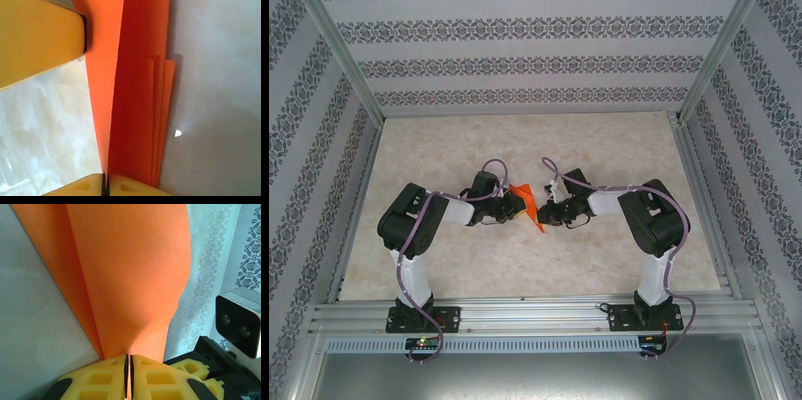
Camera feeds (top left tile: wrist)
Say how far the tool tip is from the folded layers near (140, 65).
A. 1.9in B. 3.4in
A

